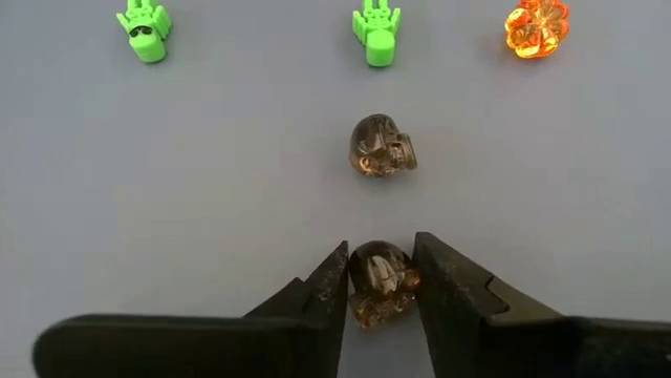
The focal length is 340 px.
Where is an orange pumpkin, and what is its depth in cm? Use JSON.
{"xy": [537, 25], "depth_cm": 13.0}
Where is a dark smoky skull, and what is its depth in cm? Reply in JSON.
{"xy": [380, 282], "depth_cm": 9.2}
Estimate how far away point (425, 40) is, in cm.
14.5
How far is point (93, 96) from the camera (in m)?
0.143
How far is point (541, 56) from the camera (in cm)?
13.5
